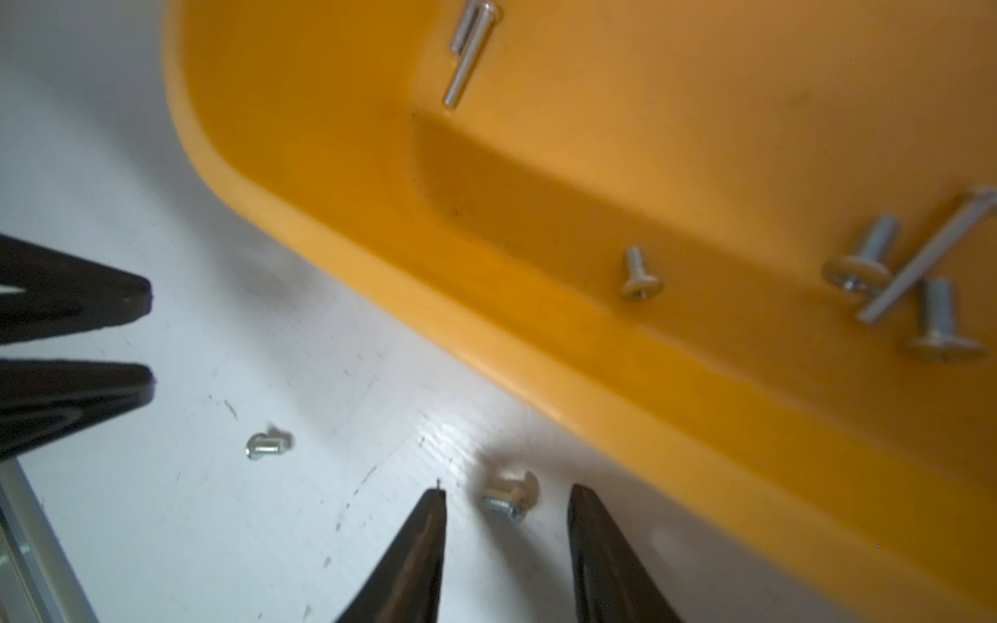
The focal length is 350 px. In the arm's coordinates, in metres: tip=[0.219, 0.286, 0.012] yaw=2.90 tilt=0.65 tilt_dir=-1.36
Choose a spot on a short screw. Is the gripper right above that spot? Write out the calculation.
Short screw: at (857, 273)
Spot straight below the gripper: (505, 502)
Gap right in the image ~ 0.083 m
Gap up in the image ~ 0.056 m
Image right, in the arm's axes = (cos(yaw), sin(yaw)) = (cos(2.90), sin(2.90)) = (-0.971, 0.239)
Image up, in the arm's axes = (-sin(yaw), cos(yaw)) = (-0.239, -0.971)
Move = gap right * image right + gap up * image up = 0.083 * (-0.971, 0.239) + 0.056 * (-0.239, -0.971) = (-0.094, -0.035) m
New position = tip + move = (0.219, 0.286) + (-0.094, -0.035) = (0.125, 0.251) m
Length of the move = sqrt((-0.094)**2 + (-0.035)**2) = 0.100 m
Lined up (within 0.02 m)? 0.100 >= 0.02, so no
